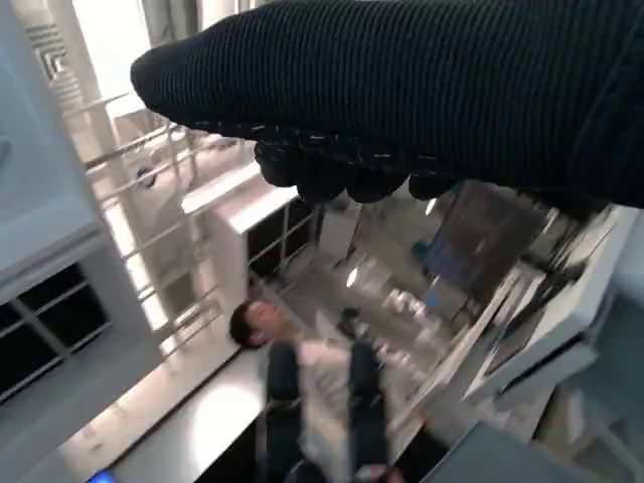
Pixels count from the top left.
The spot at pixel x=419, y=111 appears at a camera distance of 6 cm.
